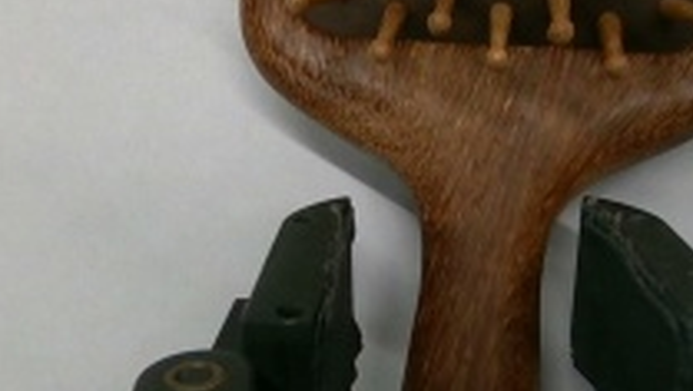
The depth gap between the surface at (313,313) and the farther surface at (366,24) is 22 millimetres.
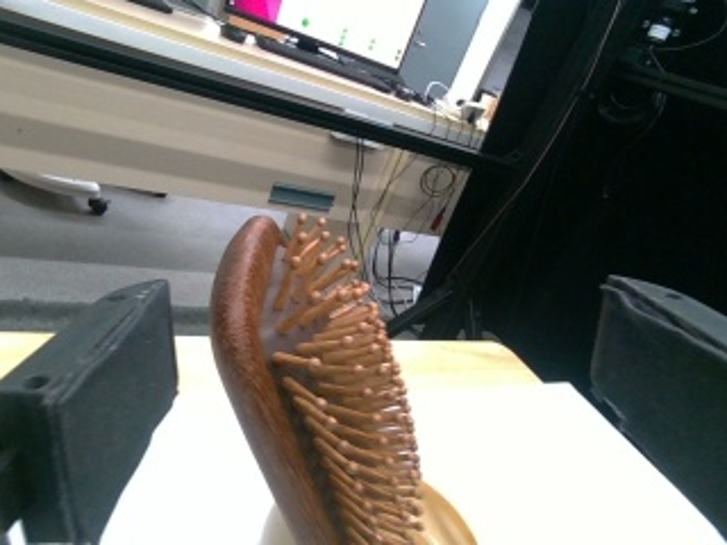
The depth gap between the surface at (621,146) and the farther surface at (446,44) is 3133 millimetres.
